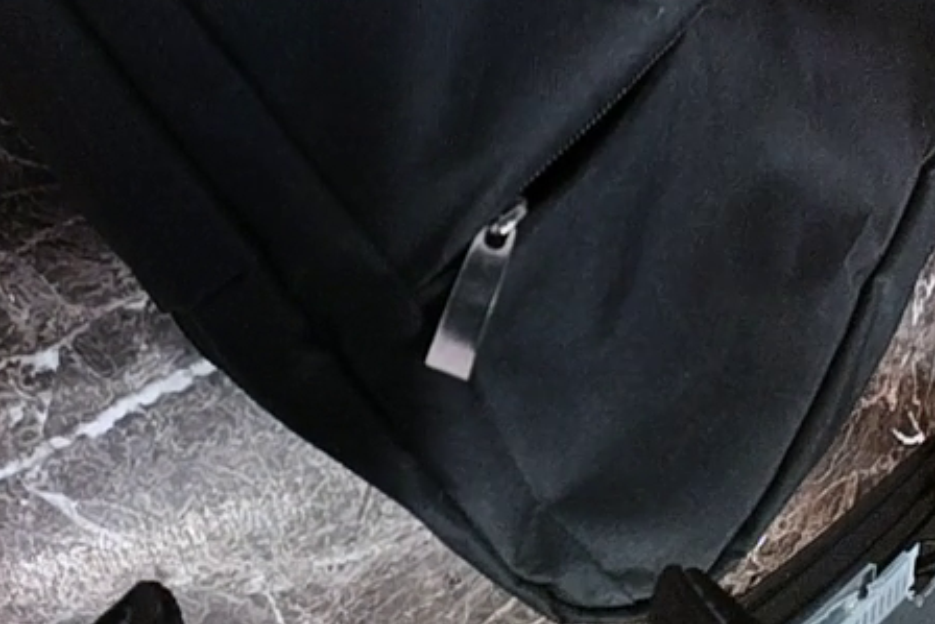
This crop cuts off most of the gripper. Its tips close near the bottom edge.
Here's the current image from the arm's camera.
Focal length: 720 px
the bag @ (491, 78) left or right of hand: Right.
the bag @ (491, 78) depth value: 12.2 cm.
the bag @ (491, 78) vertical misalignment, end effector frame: 6.3 cm up.
